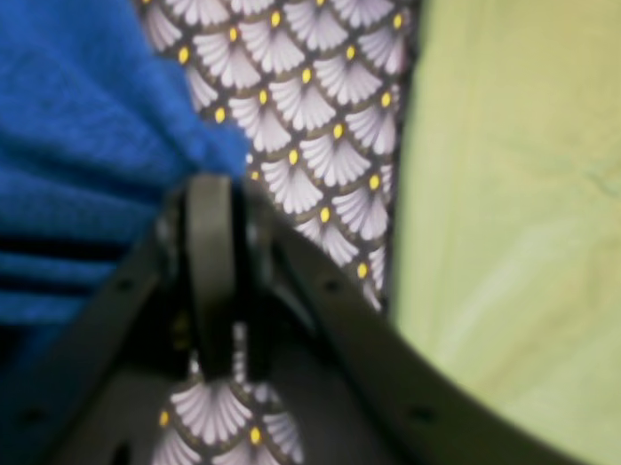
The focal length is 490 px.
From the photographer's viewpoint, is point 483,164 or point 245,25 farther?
point 483,164

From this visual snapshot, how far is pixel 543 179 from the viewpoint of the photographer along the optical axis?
0.907 feet

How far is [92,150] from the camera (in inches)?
6.00

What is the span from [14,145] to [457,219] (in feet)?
0.632

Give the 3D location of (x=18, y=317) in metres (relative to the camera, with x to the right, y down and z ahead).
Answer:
(-0.090, 0.026, 0.137)

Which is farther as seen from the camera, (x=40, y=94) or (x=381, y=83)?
(x=381, y=83)

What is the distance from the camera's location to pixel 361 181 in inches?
8.95

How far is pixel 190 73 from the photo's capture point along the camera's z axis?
7.71 inches

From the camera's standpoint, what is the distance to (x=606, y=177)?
0.301 meters

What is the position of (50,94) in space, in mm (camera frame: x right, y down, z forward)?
(-87, -46, 152)

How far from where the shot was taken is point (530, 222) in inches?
10.56

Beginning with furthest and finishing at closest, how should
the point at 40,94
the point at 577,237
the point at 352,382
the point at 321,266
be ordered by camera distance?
the point at 577,237 > the point at 40,94 > the point at 321,266 > the point at 352,382

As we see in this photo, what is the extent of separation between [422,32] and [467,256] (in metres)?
0.112

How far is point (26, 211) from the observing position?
0.140 m

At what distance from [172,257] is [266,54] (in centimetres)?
15.0

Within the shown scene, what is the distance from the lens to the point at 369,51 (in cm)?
24.0

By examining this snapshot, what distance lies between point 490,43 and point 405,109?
0.217ft

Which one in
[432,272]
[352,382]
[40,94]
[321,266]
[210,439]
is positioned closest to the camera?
[352,382]

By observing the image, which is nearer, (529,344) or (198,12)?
(198,12)

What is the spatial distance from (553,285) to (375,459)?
237mm

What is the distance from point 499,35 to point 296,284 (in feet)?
0.791

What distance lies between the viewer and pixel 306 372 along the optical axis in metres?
0.083

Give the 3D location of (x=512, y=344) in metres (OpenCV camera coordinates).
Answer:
(0.095, 0.054, 0.251)
